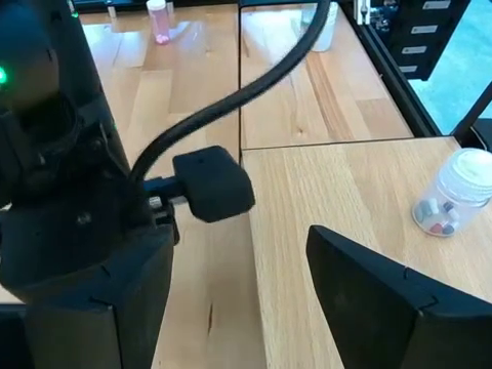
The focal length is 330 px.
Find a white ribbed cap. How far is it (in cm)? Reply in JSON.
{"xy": [475, 173], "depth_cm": 20.5}
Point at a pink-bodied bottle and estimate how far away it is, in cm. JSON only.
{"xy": [164, 36], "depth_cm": 52.4}
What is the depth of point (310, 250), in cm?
10.6
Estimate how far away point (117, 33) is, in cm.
56.3
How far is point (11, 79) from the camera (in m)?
0.099
